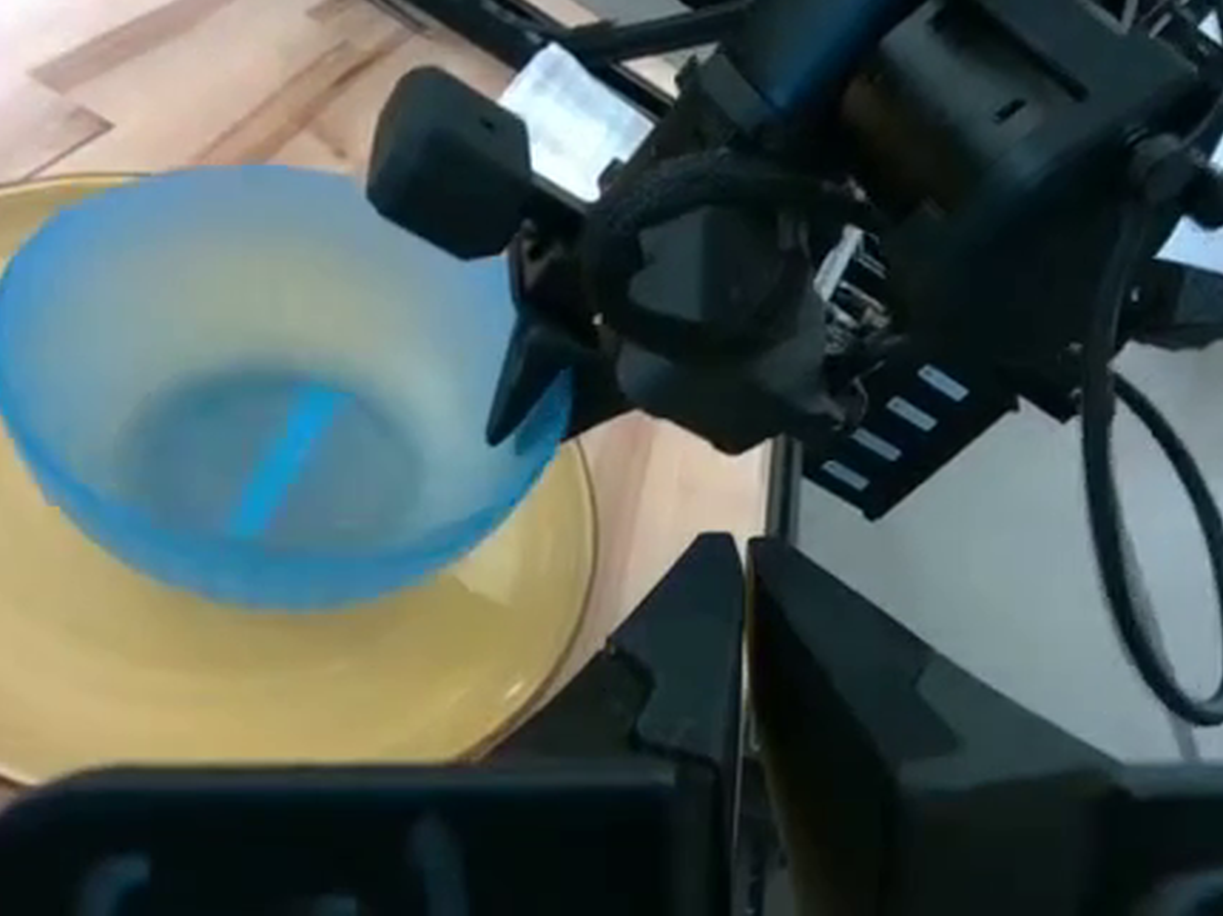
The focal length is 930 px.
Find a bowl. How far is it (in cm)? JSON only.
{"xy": [240, 419], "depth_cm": 36.2}
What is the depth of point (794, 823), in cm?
8.1
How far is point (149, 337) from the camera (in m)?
0.34
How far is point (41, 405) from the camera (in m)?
0.28
